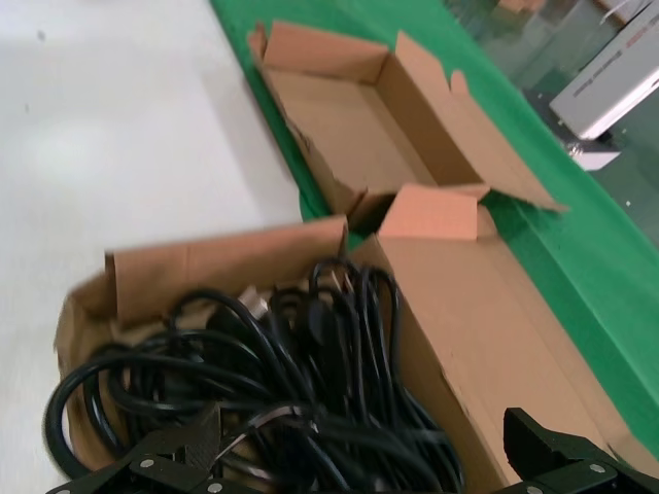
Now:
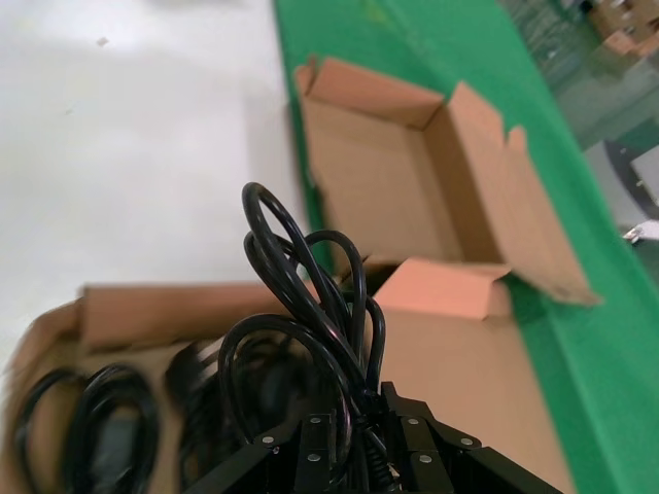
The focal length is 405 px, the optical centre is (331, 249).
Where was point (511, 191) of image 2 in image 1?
[466, 128]
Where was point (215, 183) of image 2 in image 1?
[196, 156]
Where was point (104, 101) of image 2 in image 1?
[59, 92]
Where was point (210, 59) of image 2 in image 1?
[155, 41]
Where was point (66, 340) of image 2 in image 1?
[94, 320]
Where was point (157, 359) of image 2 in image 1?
[194, 323]
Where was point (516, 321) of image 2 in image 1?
[502, 239]
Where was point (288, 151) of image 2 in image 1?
[257, 118]
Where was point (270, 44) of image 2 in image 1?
[210, 22]
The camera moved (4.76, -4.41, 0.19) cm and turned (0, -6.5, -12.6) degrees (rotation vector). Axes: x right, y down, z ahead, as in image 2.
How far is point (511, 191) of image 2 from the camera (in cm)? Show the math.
In image 1: (466, 128)
Lens distortion: small
Without the rotation = (466, 128) rotated by (0, 6.5, 12.6) degrees = (544, 161)
Shift in x = 544 - 511 = 33 px
Pixels from centre = 544 - 331 = 213 px
Depth = (focal length · move right - pixels from centre · move ahead) / shift = (405 · 4.76 - 213 · 0.19) / 33 = (1927.8 - 40.47) / 33 = 1887.33 / 33 = 57.2 cm
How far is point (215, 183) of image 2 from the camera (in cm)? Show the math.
In image 1: (196, 156)
Lens distortion: small
Without the rotation = (196, 156) rotated by (0, 6.5, 12.6) degrees = (268, 137)
Shift in x = 268 - 215 = 53 px
Pixels from centre = 268 - 331 = -63 px
Depth = (focal length · move right - pixels from centre · move ahead) / shift = (405 · 4.76 - (-63) · 0.19) / 53 = (1927.8 - (-11.97)) / 53 = 1939.77 / 53 = 36.6 cm
